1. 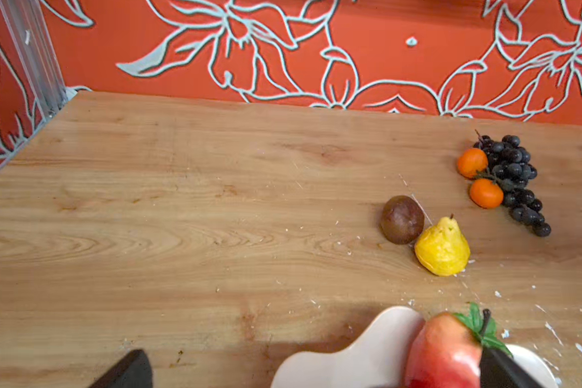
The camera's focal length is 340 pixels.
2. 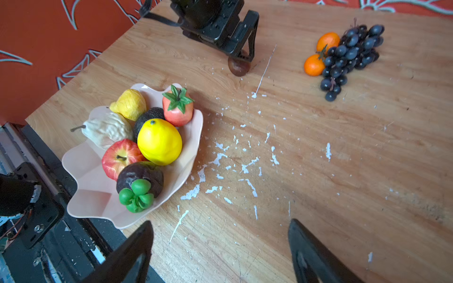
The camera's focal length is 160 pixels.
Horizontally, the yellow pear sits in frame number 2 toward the left.
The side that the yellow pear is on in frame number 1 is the right.
